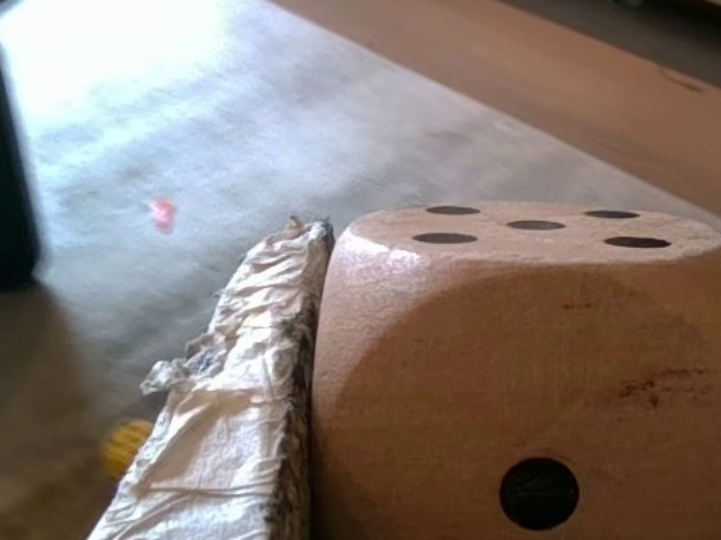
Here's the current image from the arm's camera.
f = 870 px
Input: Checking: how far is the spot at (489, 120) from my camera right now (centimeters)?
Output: Its depth is about 141.9 cm.
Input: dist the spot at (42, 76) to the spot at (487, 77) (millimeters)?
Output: approx 795 mm
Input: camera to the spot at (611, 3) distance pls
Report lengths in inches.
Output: Roughly 68.2 in from the viewpoint.
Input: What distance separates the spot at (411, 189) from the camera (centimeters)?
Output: I'd say 125.0 cm.
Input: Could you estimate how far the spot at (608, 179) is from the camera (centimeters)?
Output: Maybe 127.7 cm.
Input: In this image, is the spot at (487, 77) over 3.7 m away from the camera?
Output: no
